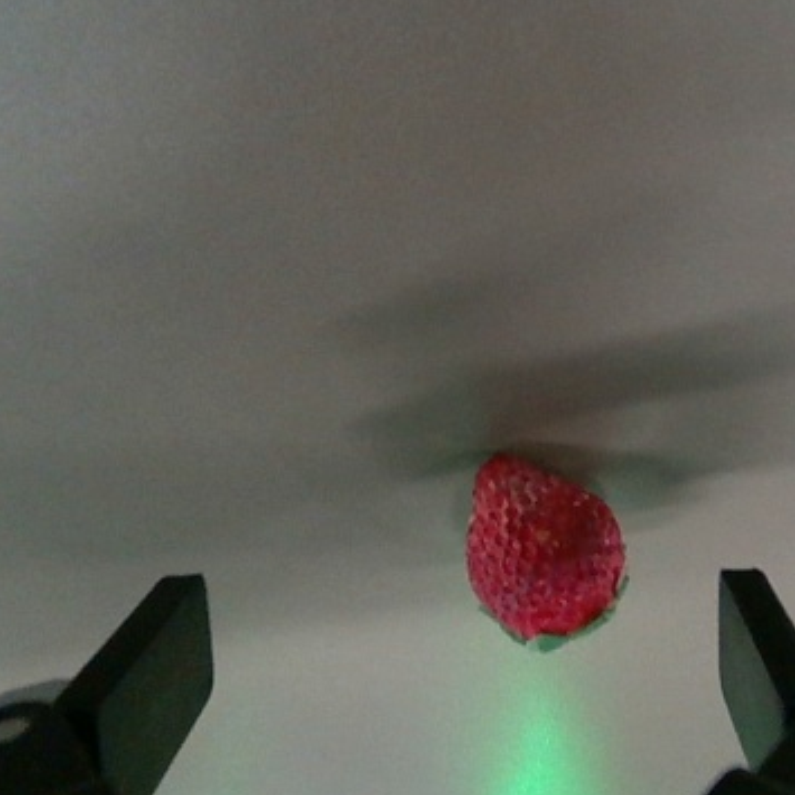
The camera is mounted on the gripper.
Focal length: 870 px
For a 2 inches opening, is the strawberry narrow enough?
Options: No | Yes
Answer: Yes
